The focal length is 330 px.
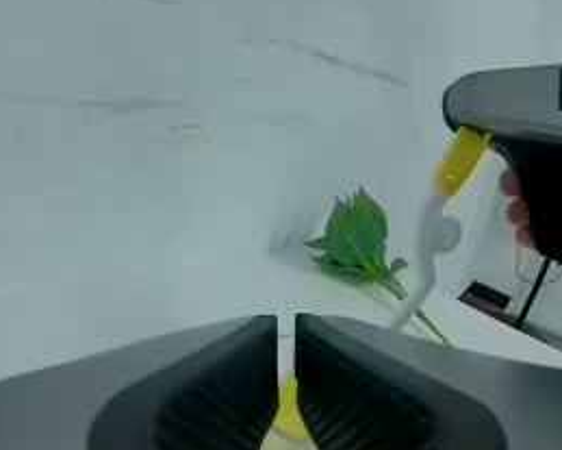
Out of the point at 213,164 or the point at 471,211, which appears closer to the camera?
the point at 213,164

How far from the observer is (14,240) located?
0.277m

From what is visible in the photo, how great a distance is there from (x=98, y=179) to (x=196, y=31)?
0.188m

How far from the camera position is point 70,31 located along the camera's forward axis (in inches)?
9.08

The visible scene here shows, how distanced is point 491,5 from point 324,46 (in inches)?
33.68

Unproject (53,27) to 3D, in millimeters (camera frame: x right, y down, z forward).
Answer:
(-204, -164, 220)

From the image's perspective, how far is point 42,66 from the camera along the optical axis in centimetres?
22.9

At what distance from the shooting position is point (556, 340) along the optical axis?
67.96 inches

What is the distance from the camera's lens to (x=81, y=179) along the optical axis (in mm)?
299

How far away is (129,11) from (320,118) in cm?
31.4

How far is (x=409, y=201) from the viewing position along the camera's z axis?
825mm

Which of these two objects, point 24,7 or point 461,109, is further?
point 24,7

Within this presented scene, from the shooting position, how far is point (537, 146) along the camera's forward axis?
13.4 cm

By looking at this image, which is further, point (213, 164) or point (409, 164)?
point (409, 164)

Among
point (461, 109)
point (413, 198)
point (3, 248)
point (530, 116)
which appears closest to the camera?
point (530, 116)

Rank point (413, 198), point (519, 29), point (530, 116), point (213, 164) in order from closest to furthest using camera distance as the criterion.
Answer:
1. point (530, 116)
2. point (213, 164)
3. point (413, 198)
4. point (519, 29)

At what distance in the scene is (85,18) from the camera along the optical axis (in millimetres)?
233

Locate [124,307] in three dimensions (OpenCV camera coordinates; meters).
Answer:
(-0.174, 0.097, 0.355)

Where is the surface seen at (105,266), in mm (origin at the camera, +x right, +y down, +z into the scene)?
(-199, 52, 356)

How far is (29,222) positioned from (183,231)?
0.581 ft

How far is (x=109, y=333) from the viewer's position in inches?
12.71

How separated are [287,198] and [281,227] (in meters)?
0.048

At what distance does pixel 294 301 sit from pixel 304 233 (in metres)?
0.157
